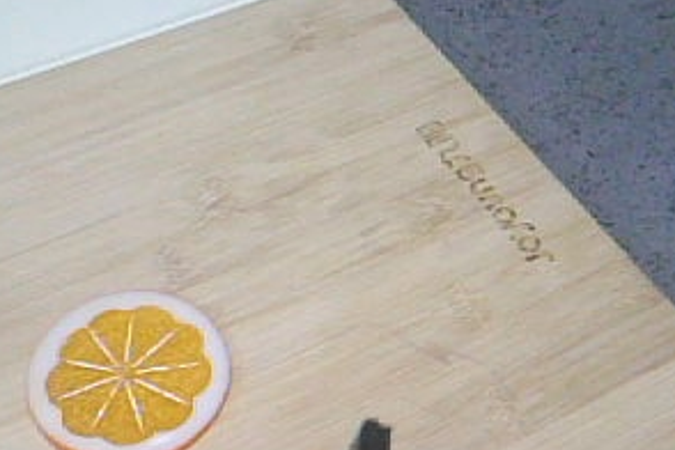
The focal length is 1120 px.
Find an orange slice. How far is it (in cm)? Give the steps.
Location: (129, 373)
Endpoints: (28, 378), (228, 378)
Size in pixels = 228 - 28 = 200 px
Actual size ≈ 5.6 cm
Depth = focal length × actual size / size in pixels = 1120 × 5.6 / 200 = 31.4 cm
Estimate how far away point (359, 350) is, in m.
0.335
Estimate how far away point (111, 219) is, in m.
0.360
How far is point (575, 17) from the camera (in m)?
0.447
